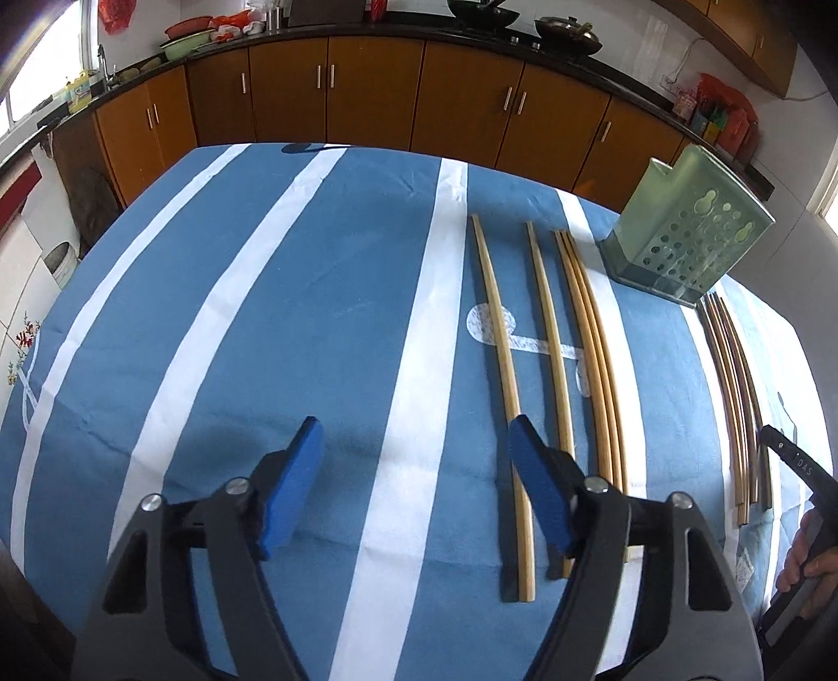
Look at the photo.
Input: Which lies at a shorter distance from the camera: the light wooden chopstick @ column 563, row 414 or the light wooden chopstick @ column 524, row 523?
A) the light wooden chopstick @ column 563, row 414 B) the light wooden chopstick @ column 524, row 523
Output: B
